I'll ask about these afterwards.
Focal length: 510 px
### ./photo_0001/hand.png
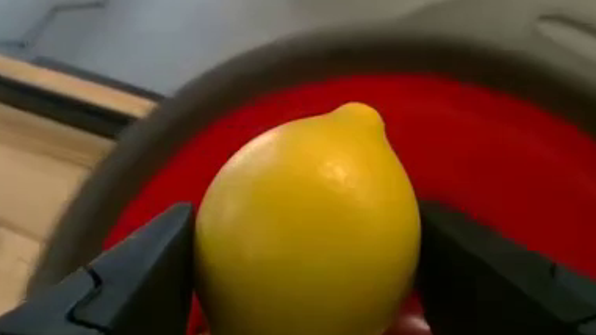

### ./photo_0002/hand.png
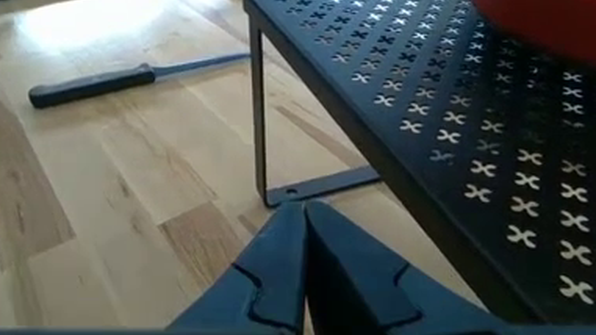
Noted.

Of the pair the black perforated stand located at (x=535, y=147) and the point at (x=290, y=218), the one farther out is the black perforated stand located at (x=535, y=147).
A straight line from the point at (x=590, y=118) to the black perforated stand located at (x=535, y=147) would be 28 millimeters long.
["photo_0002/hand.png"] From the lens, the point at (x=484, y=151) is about 150 millimeters away.
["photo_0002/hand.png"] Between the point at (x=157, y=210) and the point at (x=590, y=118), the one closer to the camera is the point at (x=590, y=118).
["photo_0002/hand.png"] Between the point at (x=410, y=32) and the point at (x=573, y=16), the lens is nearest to the point at (x=573, y=16).
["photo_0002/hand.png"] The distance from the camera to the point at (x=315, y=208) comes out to 102 millimeters.
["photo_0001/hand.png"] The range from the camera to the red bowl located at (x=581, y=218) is 160 millimeters.
